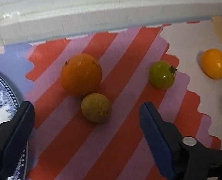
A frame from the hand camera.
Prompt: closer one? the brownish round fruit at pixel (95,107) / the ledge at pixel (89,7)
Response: The brownish round fruit

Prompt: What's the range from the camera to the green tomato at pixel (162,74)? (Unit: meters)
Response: 0.175 m

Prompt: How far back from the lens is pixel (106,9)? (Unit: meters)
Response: 0.200 m

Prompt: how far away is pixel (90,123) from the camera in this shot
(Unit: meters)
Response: 0.167 m

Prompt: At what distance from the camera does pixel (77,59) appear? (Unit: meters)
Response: 0.161 m

